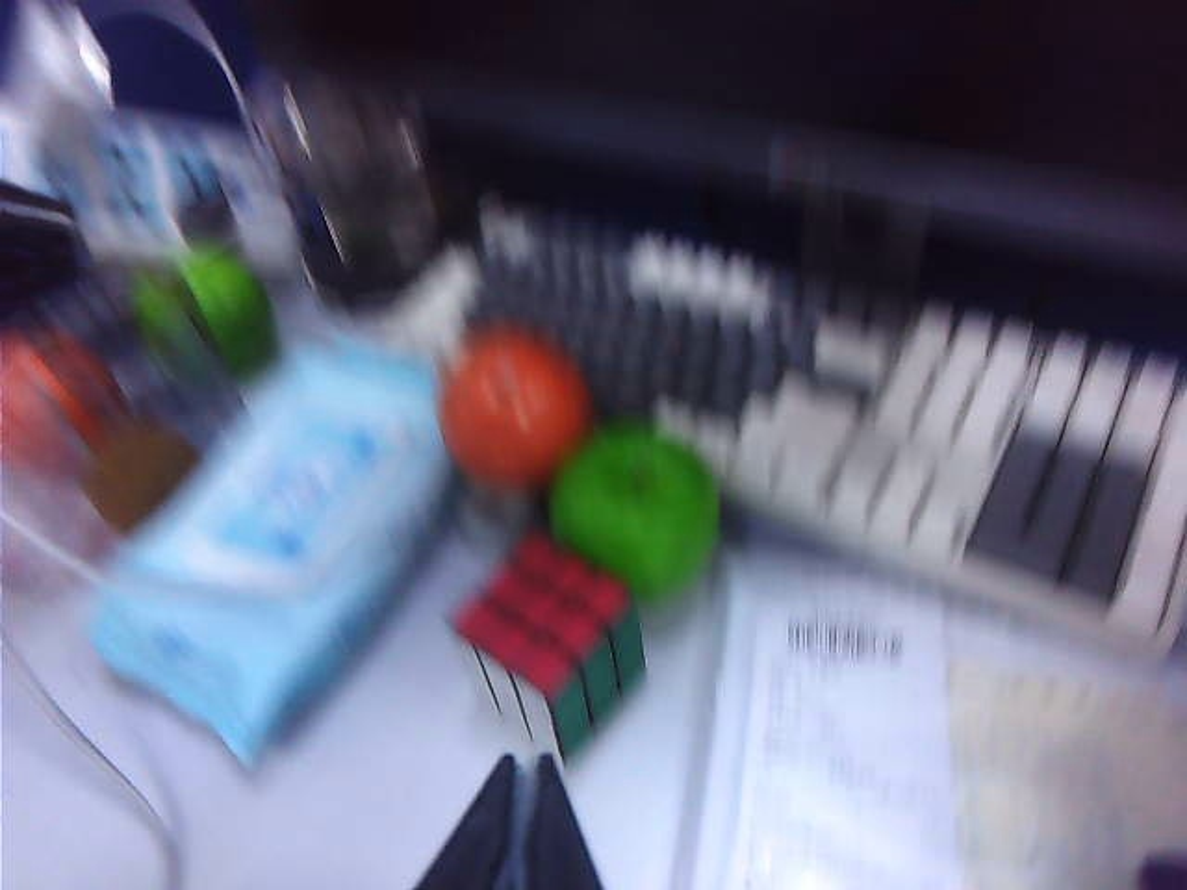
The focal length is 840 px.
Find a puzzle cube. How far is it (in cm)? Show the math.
Position in the image: (549, 631)
Edge pixels: (488, 585), (619, 700)
Size in the image = √((619 − 488)² + (700 − 585)²) = 174 px
Physical size ≈ 7.6 cm
Depth = focal length × physical size / size in the image = 840 × 7.6 / 174 = 36.7 cm
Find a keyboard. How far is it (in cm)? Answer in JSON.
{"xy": [995, 455], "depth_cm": 39.3}
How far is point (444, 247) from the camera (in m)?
0.584
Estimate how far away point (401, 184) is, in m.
0.547
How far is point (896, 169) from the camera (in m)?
0.310
